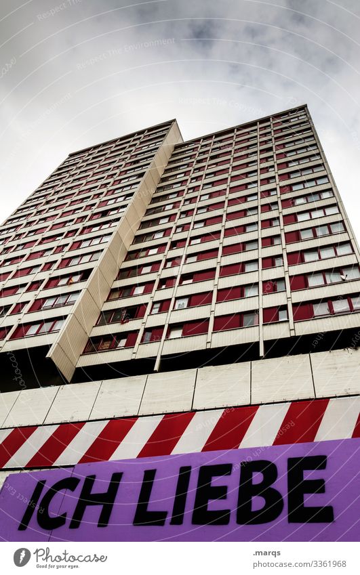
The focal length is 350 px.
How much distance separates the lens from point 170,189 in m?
38.0

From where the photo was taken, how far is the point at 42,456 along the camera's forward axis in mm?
13852

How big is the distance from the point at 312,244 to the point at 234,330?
28.2ft

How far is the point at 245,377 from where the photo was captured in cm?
1525

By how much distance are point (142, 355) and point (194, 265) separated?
8.50 metres

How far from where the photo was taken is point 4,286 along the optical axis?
95.1ft

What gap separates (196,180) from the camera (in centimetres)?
3806

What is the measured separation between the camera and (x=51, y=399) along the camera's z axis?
1720 centimetres

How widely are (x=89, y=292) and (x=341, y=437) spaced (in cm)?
1768

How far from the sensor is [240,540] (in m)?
9.27

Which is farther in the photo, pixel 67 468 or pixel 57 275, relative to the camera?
pixel 57 275

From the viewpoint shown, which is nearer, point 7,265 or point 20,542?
point 20,542

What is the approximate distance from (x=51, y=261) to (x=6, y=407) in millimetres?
15491

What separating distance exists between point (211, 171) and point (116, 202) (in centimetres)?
1111

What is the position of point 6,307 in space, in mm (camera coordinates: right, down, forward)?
(-13282, 1557, 26547)

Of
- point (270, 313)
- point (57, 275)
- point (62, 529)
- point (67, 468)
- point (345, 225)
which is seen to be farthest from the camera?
point (57, 275)

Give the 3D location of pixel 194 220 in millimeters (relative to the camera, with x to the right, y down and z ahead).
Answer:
(1251, -5895, 30469)

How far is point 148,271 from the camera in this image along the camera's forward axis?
87.9 ft

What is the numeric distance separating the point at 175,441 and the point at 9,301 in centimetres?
1994

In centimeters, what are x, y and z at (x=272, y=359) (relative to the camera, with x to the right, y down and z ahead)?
(413, 322, 1553)

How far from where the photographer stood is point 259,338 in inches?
711

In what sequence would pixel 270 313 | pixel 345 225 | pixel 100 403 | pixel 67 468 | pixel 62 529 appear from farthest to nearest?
pixel 345 225, pixel 270 313, pixel 100 403, pixel 67 468, pixel 62 529

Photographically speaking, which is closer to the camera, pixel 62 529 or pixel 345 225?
pixel 62 529
